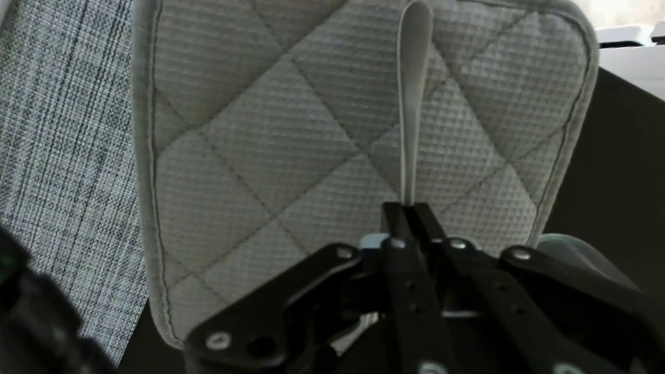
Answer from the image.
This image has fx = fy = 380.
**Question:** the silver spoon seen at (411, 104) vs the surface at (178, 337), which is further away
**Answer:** surface at (178, 337)

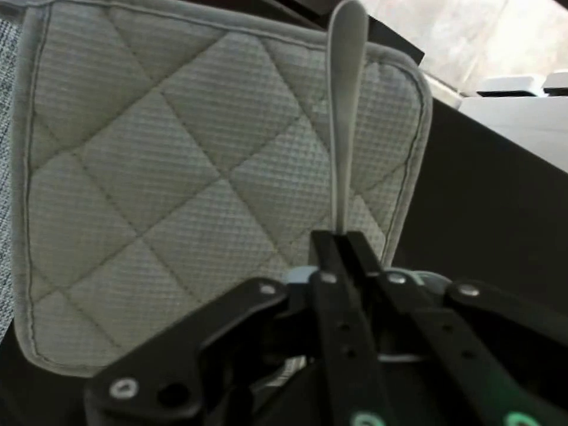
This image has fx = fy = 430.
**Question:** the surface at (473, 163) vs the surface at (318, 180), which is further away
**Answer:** surface at (473, 163)

